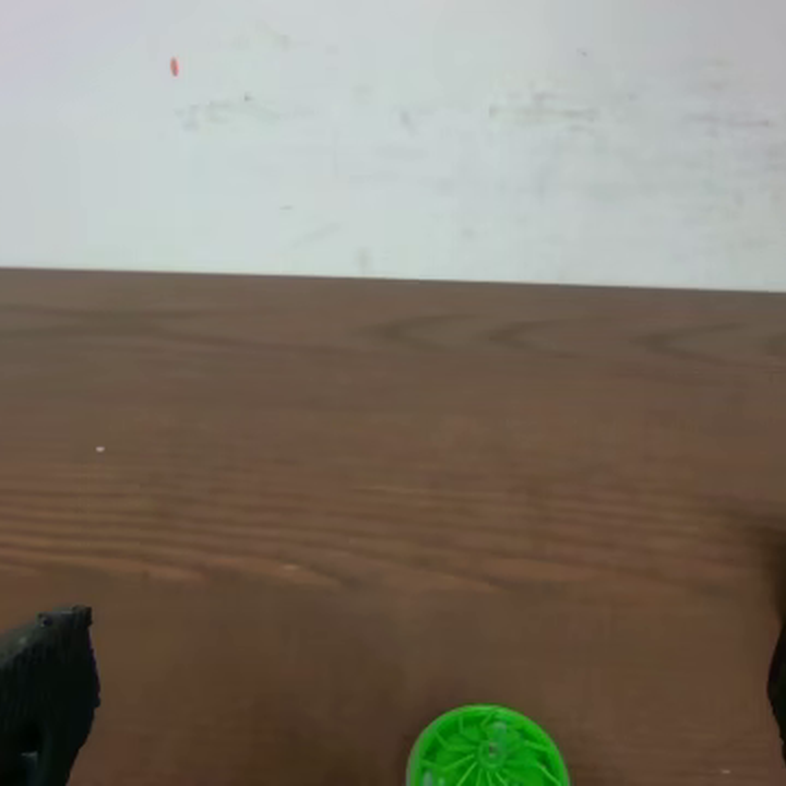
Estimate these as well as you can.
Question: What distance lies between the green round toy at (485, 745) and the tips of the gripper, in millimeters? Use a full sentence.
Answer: The distance from the fingertips to the green round toy at (485, 745) is 158 mm.

